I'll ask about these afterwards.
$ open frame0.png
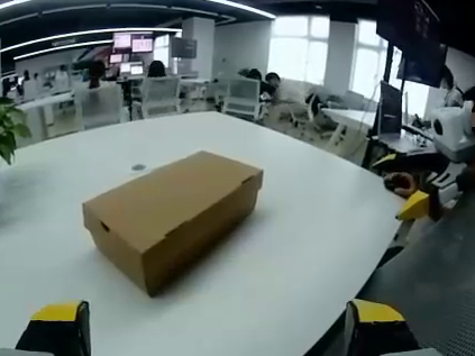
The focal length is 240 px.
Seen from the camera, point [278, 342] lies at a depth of 10 in.
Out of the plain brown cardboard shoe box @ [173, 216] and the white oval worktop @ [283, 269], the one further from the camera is the white oval worktop.
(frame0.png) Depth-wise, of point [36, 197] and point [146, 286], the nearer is point [146, 286].
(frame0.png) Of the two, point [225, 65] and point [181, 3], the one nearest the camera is point [181, 3].
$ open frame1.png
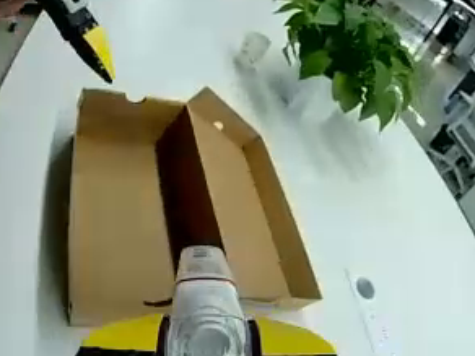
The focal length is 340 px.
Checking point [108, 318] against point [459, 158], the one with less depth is point [108, 318].
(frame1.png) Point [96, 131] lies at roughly 18 in from the camera.
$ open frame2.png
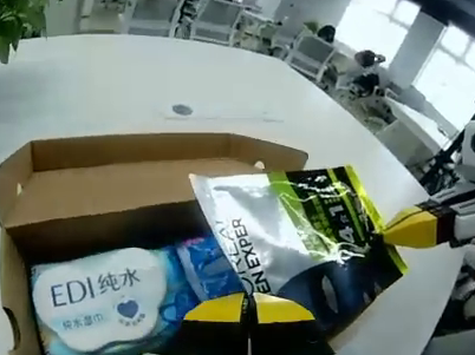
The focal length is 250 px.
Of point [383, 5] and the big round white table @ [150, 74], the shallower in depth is the big round white table @ [150, 74].
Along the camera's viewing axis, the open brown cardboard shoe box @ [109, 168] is 11 in out.
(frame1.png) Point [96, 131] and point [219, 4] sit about 35 in from each other.
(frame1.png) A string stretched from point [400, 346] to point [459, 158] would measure 129 in.
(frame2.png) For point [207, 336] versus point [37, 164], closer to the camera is point [207, 336].
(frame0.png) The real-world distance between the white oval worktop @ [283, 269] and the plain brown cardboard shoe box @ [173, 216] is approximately 8 in.
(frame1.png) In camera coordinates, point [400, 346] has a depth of 19 in.
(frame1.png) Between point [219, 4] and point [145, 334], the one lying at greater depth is point [219, 4].
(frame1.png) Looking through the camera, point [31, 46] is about 22 in away.
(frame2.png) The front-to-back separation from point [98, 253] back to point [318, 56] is 99 in.
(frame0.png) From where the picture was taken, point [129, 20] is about 206 in away.
